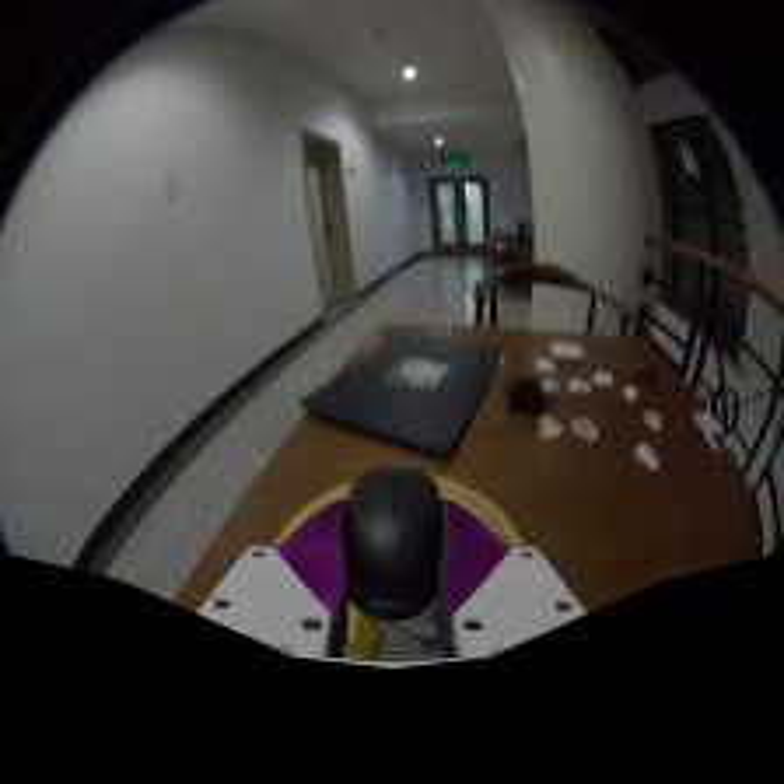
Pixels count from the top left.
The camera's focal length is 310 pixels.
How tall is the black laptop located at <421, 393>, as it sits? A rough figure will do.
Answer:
2 centimeters
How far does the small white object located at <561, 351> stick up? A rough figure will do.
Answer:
2 centimeters
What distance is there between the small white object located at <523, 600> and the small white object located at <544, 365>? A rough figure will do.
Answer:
51 centimeters
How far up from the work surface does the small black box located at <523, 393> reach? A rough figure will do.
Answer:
3 centimeters
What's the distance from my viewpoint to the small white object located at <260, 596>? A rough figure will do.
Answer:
7 centimeters
